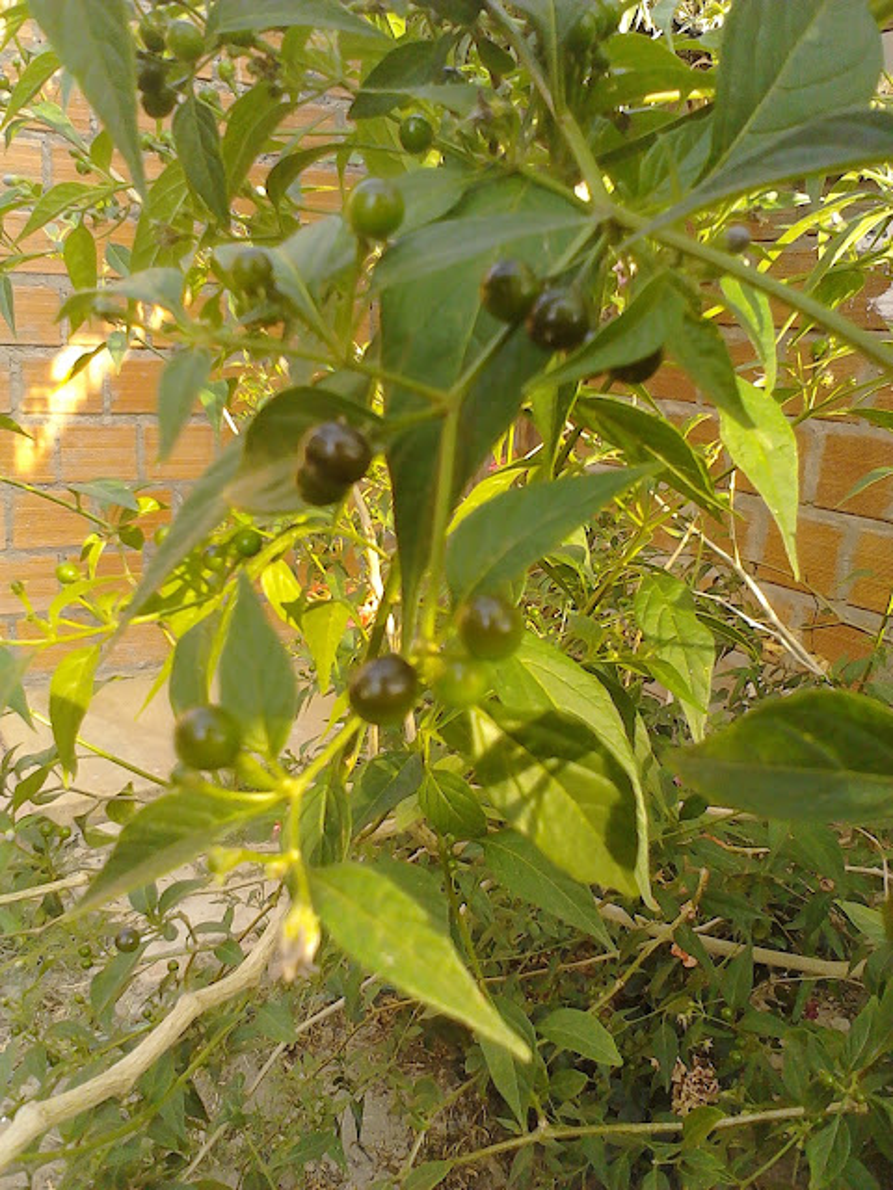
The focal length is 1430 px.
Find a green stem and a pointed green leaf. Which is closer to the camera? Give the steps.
Green stem: at (642, 1129), depth: about 38.9 cm
Pointed green leaf: at (579, 701), depth: about 26.3 cm
Compare the depths: 26.3 < 38.9
Closer to the camera: pointed green leaf
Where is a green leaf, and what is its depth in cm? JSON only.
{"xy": [453, 356], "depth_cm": 20.8}
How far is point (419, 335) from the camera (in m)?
0.208
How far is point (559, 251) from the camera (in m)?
0.213
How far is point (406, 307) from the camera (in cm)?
20.9
